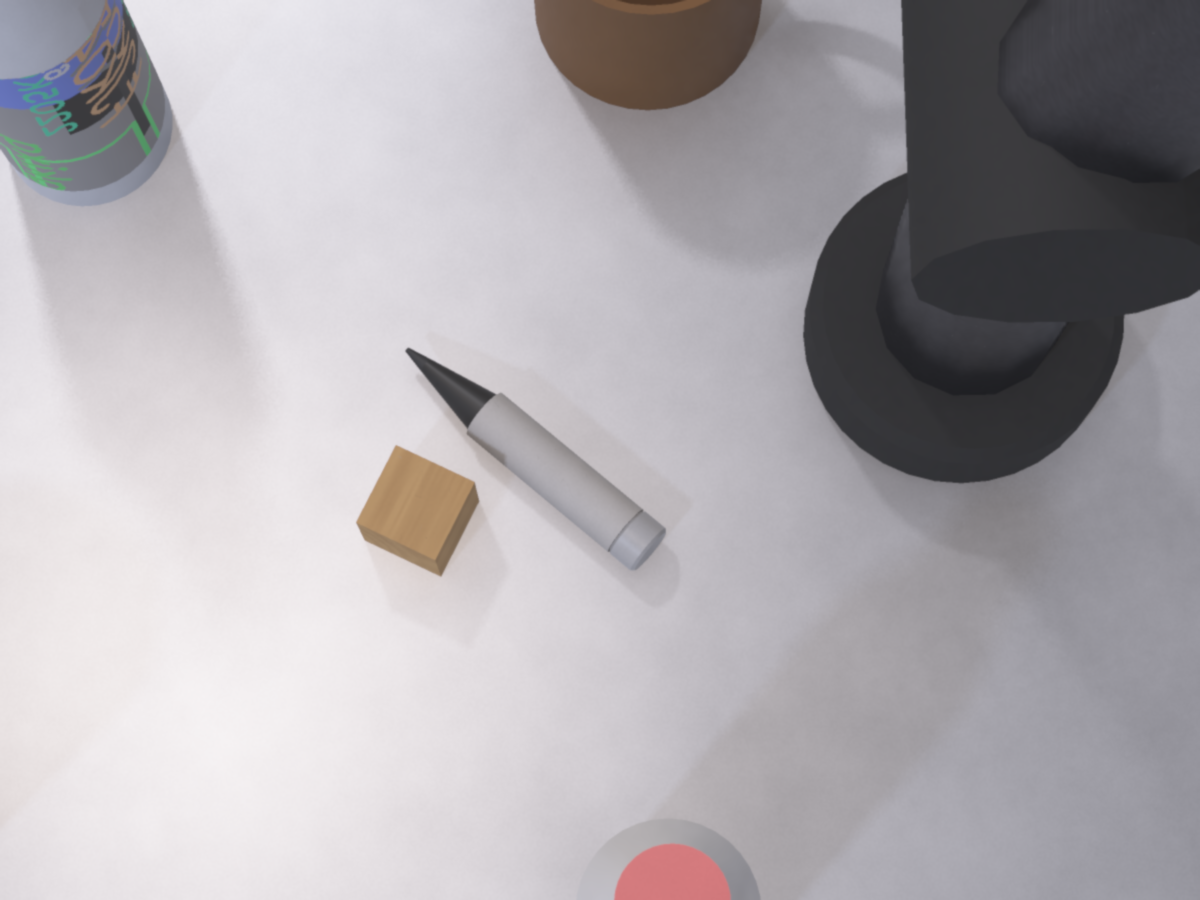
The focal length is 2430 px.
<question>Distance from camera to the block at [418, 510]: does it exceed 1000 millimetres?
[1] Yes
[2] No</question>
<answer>[2]</answer>
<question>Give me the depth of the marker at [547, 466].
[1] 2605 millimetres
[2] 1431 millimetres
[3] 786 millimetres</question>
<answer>[3]</answer>
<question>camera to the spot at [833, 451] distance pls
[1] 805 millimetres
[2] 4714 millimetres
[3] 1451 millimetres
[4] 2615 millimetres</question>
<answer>[1]</answer>
